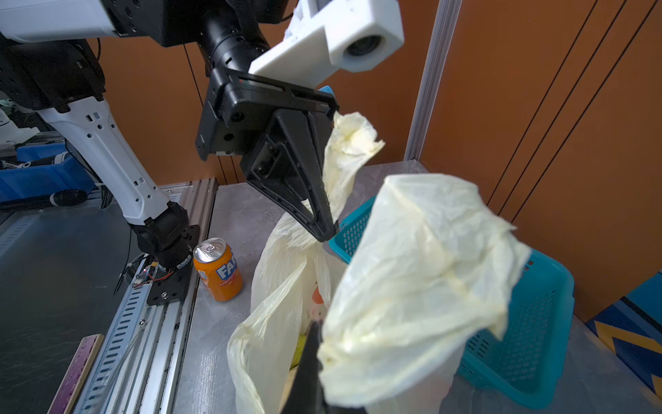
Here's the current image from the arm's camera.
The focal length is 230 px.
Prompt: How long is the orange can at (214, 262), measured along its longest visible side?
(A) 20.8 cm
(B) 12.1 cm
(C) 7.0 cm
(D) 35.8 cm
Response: B

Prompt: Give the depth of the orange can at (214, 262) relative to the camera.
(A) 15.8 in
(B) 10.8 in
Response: A

